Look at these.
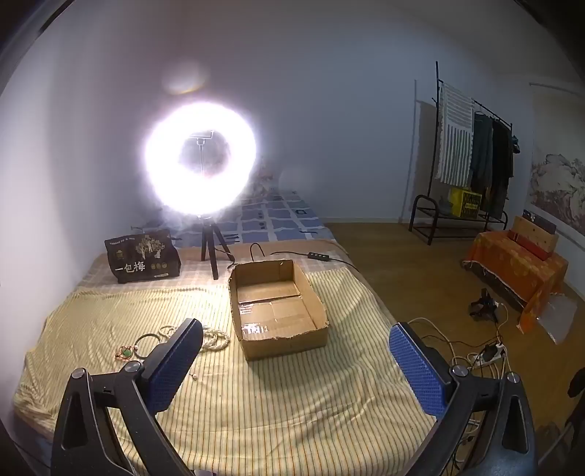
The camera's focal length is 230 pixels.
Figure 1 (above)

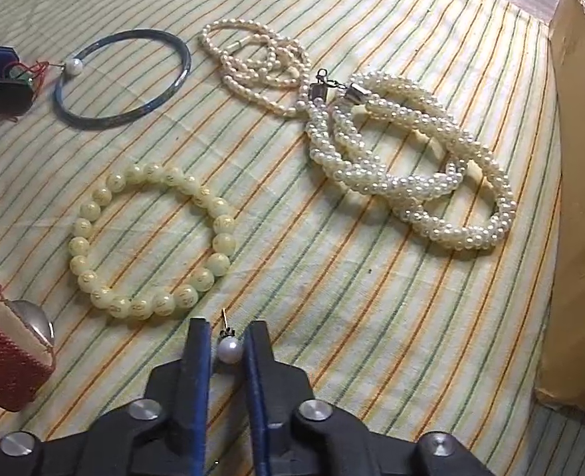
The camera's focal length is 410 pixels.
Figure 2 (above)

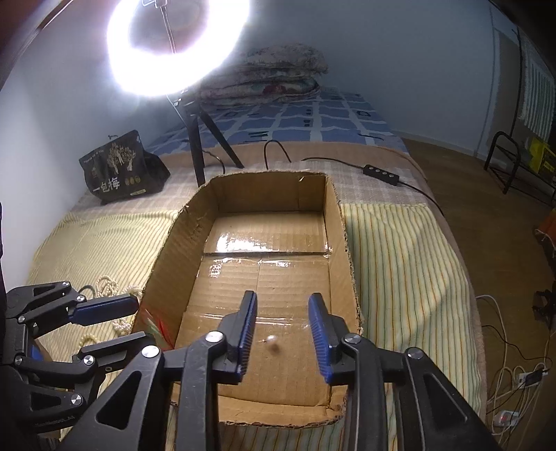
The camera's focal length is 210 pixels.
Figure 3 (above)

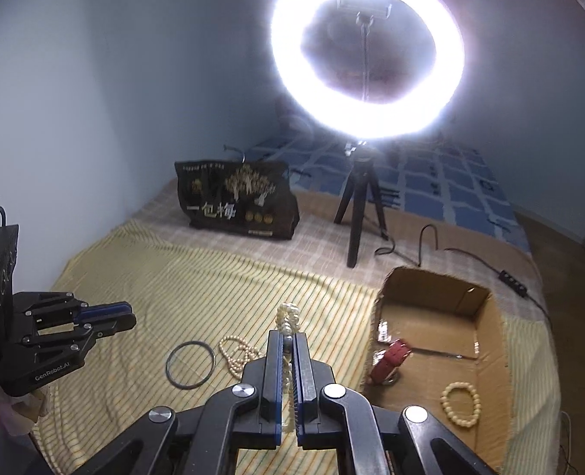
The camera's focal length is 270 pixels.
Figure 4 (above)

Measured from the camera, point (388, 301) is 360 mm away.
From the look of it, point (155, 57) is 516 mm from the camera.
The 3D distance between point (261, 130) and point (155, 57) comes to 606 mm.
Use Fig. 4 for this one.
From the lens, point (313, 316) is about 356 mm away.
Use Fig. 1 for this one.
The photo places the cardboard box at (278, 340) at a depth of 361 mm.
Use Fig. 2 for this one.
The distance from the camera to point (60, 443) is 67 mm.
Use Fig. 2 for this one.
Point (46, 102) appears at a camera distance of 167 mm.
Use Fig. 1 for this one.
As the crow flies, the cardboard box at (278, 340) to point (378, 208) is 2032 mm.
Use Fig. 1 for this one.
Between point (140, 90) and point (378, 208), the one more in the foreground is point (140, 90).
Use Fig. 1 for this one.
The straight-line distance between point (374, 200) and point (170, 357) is 2222 mm.
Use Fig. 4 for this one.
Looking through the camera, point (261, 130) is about 1080 mm away.
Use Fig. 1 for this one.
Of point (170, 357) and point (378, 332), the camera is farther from point (378, 332).
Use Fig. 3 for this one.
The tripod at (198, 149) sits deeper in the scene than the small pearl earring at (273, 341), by 159 mm.
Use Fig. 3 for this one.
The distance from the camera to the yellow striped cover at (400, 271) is 216 mm.
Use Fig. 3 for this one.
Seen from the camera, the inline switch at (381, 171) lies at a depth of 348 mm.
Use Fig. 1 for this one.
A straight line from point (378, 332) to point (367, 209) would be 1828 mm long.
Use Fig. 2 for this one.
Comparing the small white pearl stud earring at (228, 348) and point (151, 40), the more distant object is point (151, 40).
